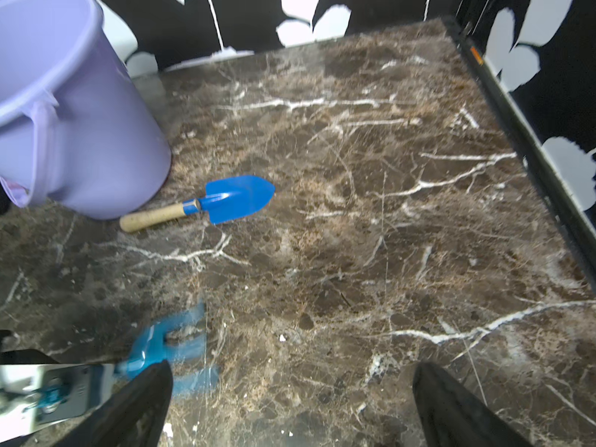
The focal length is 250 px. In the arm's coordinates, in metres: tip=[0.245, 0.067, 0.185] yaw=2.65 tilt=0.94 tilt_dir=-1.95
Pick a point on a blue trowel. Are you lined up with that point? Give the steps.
Blue trowel: at (237, 196)
Where the gripper would land if lowered straight down: (317, 367)
Offset right in the picture: about -0.100 m
Offset up in the picture: about 0.193 m
Picture right, in the arm's axes = (cos(yaw), sin(yaw)) = (cos(2.65), sin(2.65)) = (-0.882, 0.472)
Picture up, in the arm's axes = (-sin(yaw), cos(yaw)) = (-0.472, -0.882)
Move = offset right * picture right + offset up * picture up = -0.100 * (-0.882, 0.472) + 0.193 * (-0.472, -0.882) = (-0.003, -0.217) m
Goal = tip + move = (0.245, 0.067) + (-0.003, -0.217) = (0.242, -0.150) m
Length of the move = sqrt((-0.003)^2 + (-0.217)^2) = 0.217 m
Lined up (within 0.02 m)? 0.217 >= 0.02, so no
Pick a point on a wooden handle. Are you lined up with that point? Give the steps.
Wooden handle: at (142, 219)
Where the gripper would land if lowered straight down: (317, 367)
Offset right in the picture: about -0.224 m
Offset up in the picture: about 0.162 m
Picture right, in the arm's axes = (cos(yaw), sin(yaw)) = (cos(2.65), sin(2.65)) = (-0.882, 0.472)
Picture up, in the arm's axes = (-sin(yaw), cos(yaw)) = (-0.472, -0.882)
Move = offset right * picture right + offset up * picture up = -0.224 * (-0.882, 0.472) + 0.162 * (-0.472, -0.882) = (0.121, -0.249) m
Goal = tip + move = (0.245, 0.067) + (0.121, -0.249) = (0.366, -0.182) m
Length of the move = sqrt(0.121^2 + (-0.249)^2) = 0.277 m
Lined up (within 0.02 m)? 0.277 >= 0.02, so no
